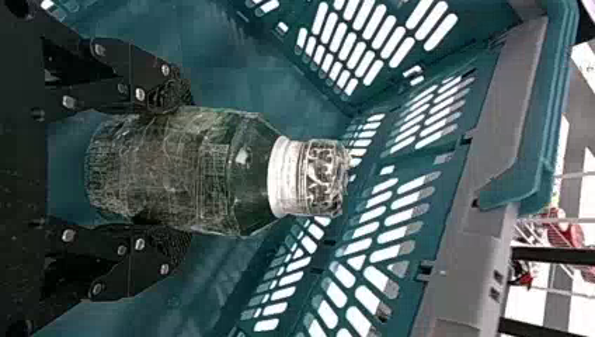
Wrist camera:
Q1. Checking: how far is the surface at (452, 271) from my camera right now, in meters? Number only.
A1. 0.144

Q2. Give the depth of the surface at (214, 298) relative to the camera. Report lengths in meters. Number only.
A2. 0.297

Q3. The surface at (403, 287) vs the surface at (223, 238): is the first one nearer the camera? Write 1 for yes and 0 for no.
A3. 1

Q4. between the surface at (517, 58) and the surface at (546, 87) which is further from camera
A4. surface at (517, 58)

